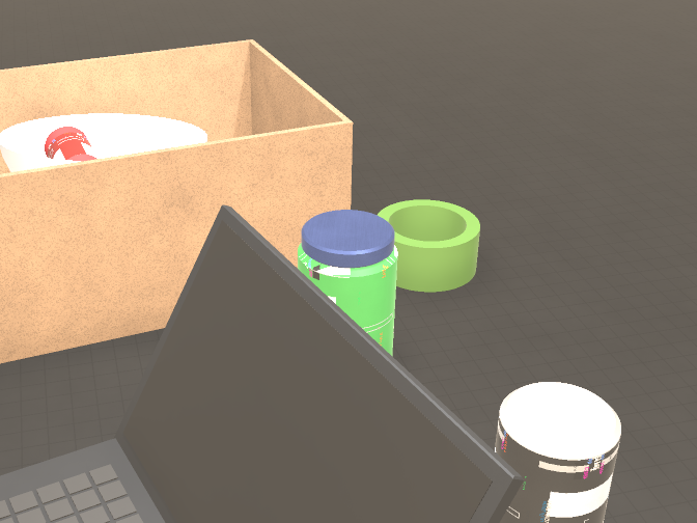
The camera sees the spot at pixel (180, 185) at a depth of thirty-three inches.
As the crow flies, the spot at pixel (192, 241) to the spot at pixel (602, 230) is eighteen inches.
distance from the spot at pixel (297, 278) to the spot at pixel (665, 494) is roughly thirteen inches
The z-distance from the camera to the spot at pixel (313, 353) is twenty-three inches.
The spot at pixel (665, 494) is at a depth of twenty-eight inches.
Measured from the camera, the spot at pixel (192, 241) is thirty-four inches away.
